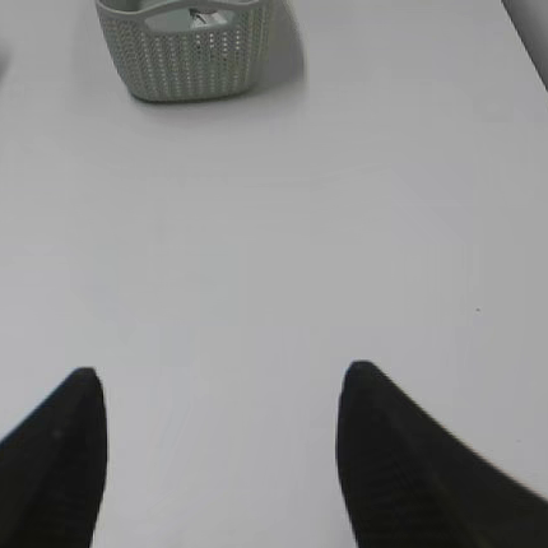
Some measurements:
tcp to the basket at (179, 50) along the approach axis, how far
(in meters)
0.423
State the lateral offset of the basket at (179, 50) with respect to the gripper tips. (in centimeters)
2.8 left
